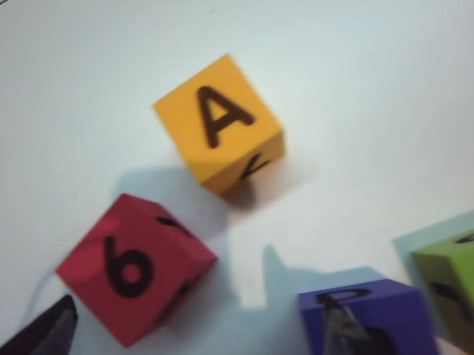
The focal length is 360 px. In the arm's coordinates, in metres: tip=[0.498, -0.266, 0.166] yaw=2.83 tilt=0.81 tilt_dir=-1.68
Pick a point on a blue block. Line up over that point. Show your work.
Blue block: at (388, 307)
Going straight down, the gripper lands at: (255, 289)
Offset right in the picture ≈ 0.061 m
Offset up in the picture ≈ -0.003 m
Picture right, in the arm's axes = (cos(yaw), sin(yaw)) = (cos(2.83), sin(2.83)) = (-0.952, 0.307)
Picture up, in the arm's axes = (-sin(yaw), cos(yaw)) = (-0.307, -0.952)
Move = offset right · picture right + offset up · picture up = 0.061 · (-0.952, 0.307) + (-0.003) · (-0.307, -0.952) = (-0.057, 0.022) m
New position = tip + move = (0.498, -0.266) + (-0.057, 0.022) = (0.441, -0.244) m
Length of the move = √((-0.057)² + 0.022²) = 0.061 m
Lined up before moving (within 0.02 m)? 0.061 ≥ 0.02, so no
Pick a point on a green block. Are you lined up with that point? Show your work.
Green block: at (448, 263)
Going straight down, the gripper lands at: (255, 289)
Offset right in the picture ≈ 0.087 m
Offset up in the picture ≈ 0.016 m
Picture right, in the arm's axes = (cos(yaw), sin(yaw)) = (cos(2.83), sin(2.83)) = (-0.952, 0.307)
Picture up, in the arm's axes = (-sin(yaw), cos(yaw)) = (-0.307, -0.952)
Move = offset right · picture right + offset up · picture up = 0.087 · (-0.952, 0.307) + 0.016 · (-0.307, -0.952) = (-0.088, 0.011) m
New position = tip + move = (0.498, -0.266) + (-0.088, 0.011) = (0.410, -0.255) m
Length of the move = √((-0.088)² + 0.011²) = 0.089 m
Lined up (within 0.02 m)? 0.089 ≥ 0.02, so no
